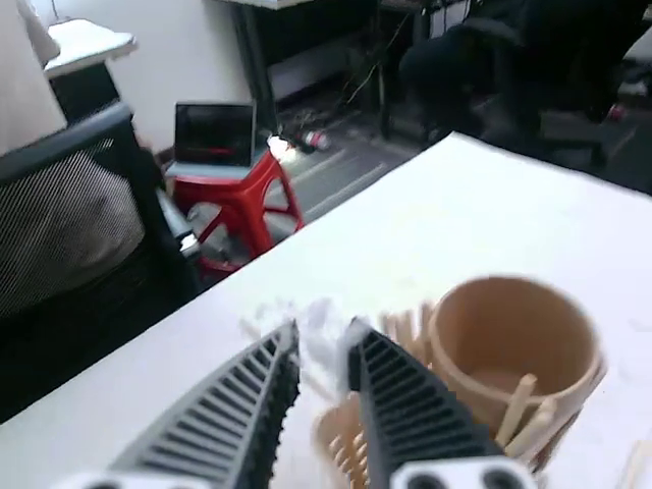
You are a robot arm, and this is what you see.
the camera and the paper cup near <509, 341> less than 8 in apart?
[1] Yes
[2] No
[2]
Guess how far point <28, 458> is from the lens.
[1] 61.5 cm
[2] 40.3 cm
[2]
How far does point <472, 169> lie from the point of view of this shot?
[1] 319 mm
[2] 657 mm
[2]
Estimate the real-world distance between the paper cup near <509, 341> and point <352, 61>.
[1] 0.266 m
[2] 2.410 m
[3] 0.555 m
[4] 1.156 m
[2]
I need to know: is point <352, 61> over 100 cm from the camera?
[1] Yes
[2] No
[1]
